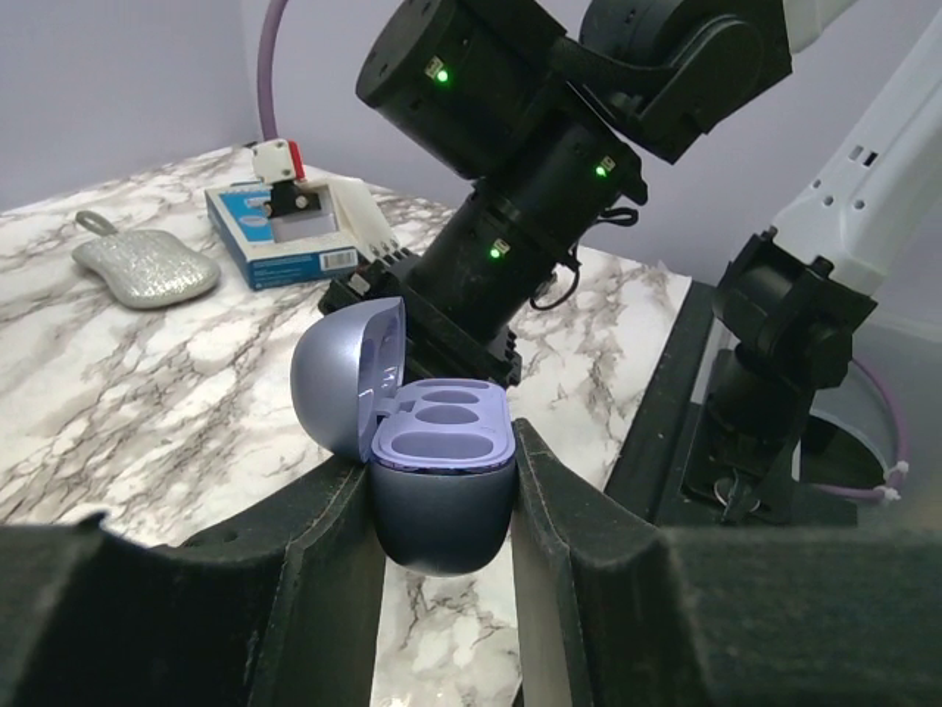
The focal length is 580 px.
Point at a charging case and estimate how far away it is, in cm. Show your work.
Position in the image: (436, 445)
Edges: (339, 311), (497, 549)
Apparent span = sqrt((497 - 339)**2 + (549 - 311)**2) = 286 px
Real span ~ 5.2 cm
Distance from the camera = focal length * real span / apparent span = 580 * 5.2 / 286 = 10.5 cm
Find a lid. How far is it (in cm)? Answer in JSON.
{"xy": [348, 361], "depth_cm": 9.8}
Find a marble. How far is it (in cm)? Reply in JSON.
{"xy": [152, 419], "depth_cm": 40.2}
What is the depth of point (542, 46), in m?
0.224
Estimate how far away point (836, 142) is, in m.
0.578
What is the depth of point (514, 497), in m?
0.106
